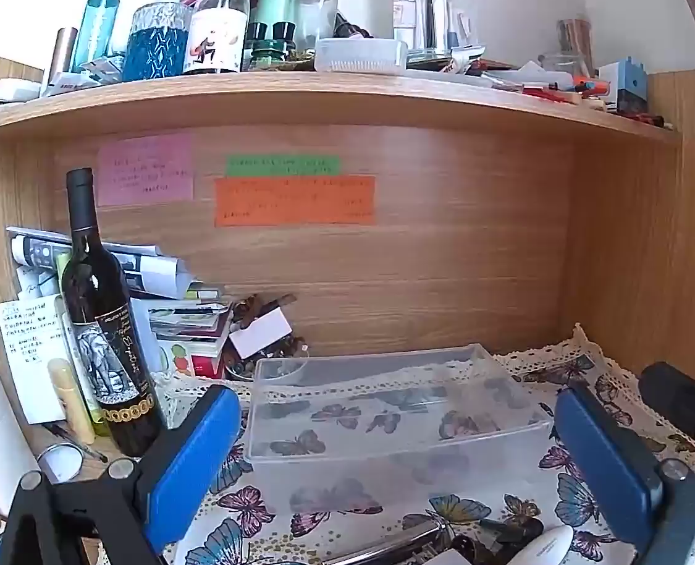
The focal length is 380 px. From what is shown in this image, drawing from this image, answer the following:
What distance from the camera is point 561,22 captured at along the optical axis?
1.251ft

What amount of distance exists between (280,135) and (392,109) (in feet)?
0.58

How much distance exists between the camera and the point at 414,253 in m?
0.52

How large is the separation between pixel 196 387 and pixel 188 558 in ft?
0.69

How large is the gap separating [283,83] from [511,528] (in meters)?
0.38

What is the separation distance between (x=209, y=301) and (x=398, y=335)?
0.27m

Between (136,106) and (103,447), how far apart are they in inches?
13.83

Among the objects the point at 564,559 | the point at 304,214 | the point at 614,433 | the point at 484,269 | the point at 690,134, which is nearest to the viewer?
the point at 614,433

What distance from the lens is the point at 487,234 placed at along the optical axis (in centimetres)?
52.0

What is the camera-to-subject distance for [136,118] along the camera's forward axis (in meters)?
0.32

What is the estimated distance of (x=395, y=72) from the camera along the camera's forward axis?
0.770 ft

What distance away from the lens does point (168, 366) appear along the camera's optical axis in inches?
15.28

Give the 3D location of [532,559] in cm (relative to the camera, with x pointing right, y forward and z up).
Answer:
(12.3, 19.2, -19.9)

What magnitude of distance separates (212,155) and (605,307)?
56.8 centimetres

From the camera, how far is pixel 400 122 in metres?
0.42

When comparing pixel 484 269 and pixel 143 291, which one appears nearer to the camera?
pixel 143 291

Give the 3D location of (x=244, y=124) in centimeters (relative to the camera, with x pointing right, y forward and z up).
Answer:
(-13.2, 43.2, 19.4)

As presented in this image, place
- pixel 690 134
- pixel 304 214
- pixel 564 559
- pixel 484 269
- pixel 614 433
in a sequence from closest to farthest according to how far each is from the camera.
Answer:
pixel 614 433
pixel 564 559
pixel 690 134
pixel 304 214
pixel 484 269

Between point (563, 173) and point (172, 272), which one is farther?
point (563, 173)

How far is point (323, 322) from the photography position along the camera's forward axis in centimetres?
52.5

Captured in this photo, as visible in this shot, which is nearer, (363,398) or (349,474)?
(349,474)

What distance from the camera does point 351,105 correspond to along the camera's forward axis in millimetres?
303

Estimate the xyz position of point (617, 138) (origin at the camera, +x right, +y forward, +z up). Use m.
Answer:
(0.303, 0.330, 0.168)
